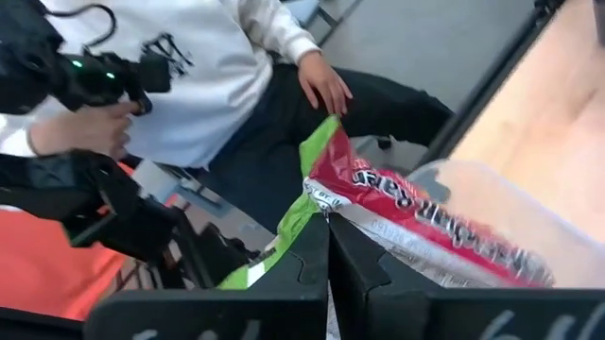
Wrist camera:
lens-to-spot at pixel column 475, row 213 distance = 20.2 cm
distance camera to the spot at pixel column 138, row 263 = 37.2 cm
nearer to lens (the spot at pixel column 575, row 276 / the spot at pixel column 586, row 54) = The spot at pixel column 575, row 276
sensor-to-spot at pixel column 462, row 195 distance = 21.3 cm
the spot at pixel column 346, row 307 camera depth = 7.8 cm
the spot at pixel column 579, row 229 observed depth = 16.6 cm
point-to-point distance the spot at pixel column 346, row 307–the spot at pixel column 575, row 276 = 15.4 cm
